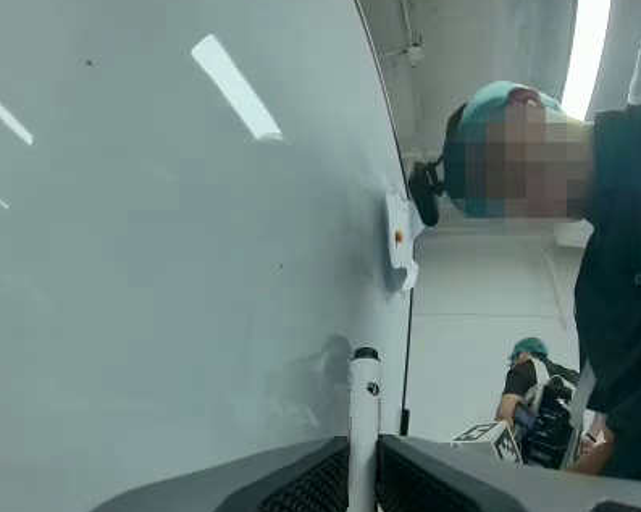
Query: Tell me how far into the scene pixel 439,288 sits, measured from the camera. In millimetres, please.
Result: Pixel 439,288 has a depth from the camera of 2183 mm.
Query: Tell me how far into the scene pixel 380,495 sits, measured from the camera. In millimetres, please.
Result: Pixel 380,495 has a depth from the camera of 76 mm.
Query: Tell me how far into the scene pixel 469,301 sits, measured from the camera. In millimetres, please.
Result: Pixel 469,301 has a depth from the camera of 1986 mm.
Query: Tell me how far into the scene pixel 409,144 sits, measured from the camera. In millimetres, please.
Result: Pixel 409,144 has a depth from the camera of 1949 mm.
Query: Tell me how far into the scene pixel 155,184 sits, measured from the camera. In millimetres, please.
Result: Pixel 155,184 has a depth from the camera of 87 mm.
